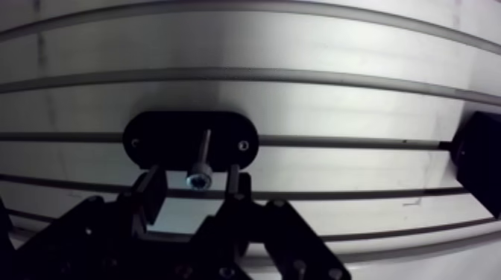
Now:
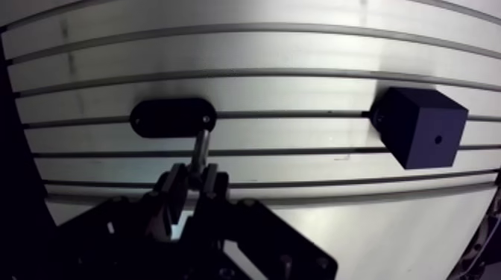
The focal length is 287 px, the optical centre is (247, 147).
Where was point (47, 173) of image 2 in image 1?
[9, 201]
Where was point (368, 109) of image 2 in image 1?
[451, 140]
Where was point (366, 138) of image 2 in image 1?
[443, 177]
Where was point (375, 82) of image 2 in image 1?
[462, 104]
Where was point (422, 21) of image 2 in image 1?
out of view
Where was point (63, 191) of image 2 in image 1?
[31, 227]
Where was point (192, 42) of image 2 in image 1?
[227, 23]
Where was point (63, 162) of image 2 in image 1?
[30, 190]
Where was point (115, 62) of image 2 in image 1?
[104, 50]
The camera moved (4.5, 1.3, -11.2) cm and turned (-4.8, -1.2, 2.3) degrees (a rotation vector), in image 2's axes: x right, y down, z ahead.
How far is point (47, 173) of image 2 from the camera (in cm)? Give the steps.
Same point in image 1: (9, 201)
Lens distortion: too large to triangulate
Estimated depth ≈ 37.1 cm
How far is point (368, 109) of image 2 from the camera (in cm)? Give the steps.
Same point in image 1: (451, 140)
Lens distortion: too large to triangulate
Estimated depth ≈ 32.3 cm
